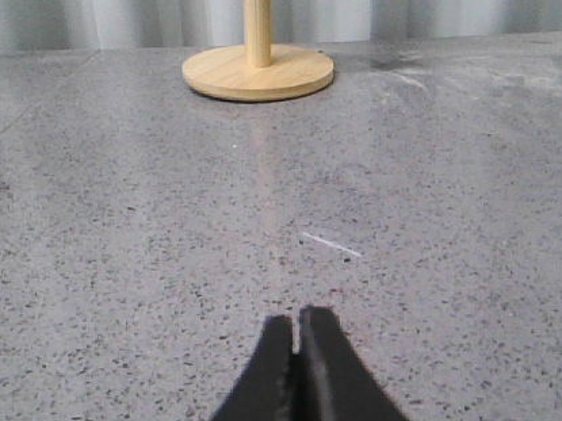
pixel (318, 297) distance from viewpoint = 27.4 centimetres.
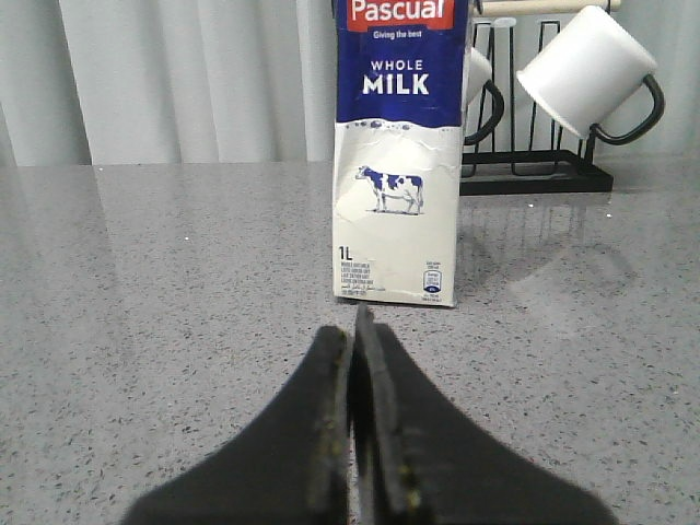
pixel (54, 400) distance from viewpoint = 26.2 centimetres.
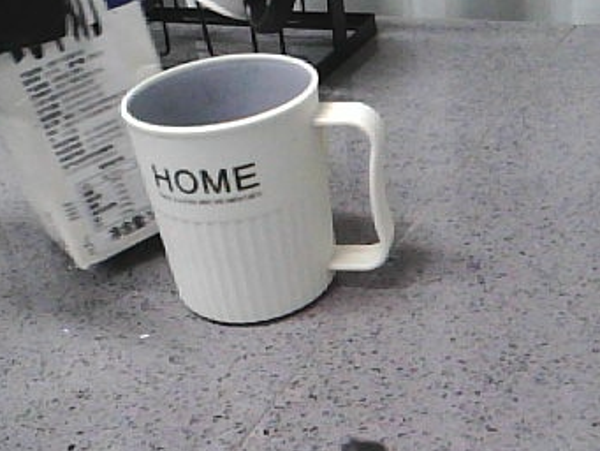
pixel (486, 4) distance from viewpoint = 69.8 centimetres.
